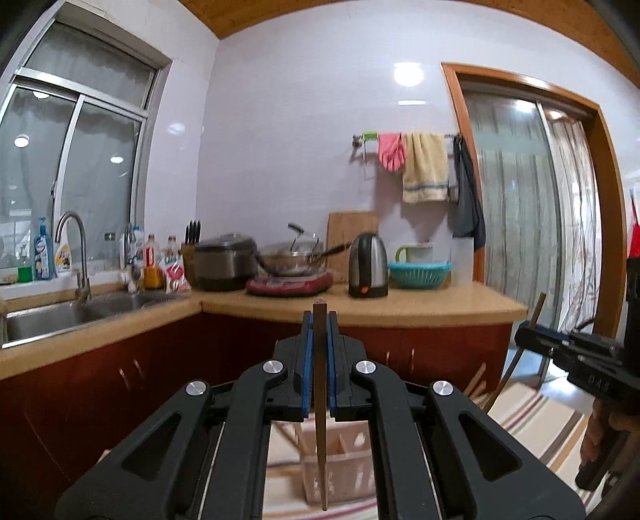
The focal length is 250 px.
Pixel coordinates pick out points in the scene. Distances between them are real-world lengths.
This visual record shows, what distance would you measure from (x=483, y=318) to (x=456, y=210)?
690mm

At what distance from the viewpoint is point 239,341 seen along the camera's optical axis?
0.818 metres

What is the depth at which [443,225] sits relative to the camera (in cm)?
111.6

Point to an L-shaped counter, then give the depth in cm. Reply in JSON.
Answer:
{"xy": [399, 309], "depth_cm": 69.8}

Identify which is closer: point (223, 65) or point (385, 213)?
point (385, 213)

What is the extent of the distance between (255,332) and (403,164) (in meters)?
0.967

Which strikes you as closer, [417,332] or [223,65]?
[417,332]

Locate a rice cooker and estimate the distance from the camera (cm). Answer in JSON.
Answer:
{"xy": [223, 259], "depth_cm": 97.2}

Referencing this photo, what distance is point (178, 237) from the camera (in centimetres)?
136.6

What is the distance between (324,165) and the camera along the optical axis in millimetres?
1268

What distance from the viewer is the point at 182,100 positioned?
1.249 metres

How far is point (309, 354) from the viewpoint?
85mm

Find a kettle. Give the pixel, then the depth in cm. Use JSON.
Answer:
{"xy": [367, 266], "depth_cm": 81.9}

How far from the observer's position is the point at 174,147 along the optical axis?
4.182 feet

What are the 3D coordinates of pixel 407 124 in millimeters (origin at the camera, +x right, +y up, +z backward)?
(466, 721, -1124)

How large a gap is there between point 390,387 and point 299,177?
4.416 feet

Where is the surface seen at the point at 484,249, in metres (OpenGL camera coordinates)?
(0.813, 0.046, -1.034)

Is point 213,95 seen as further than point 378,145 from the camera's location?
Yes

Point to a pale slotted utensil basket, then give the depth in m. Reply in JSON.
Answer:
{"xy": [339, 467], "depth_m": 0.217}

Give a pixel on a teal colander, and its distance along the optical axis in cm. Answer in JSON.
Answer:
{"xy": [421, 274], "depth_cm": 90.1}

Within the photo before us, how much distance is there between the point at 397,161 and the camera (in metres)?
1.050

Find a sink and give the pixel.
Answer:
(60, 315)

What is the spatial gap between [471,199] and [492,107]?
89.5cm
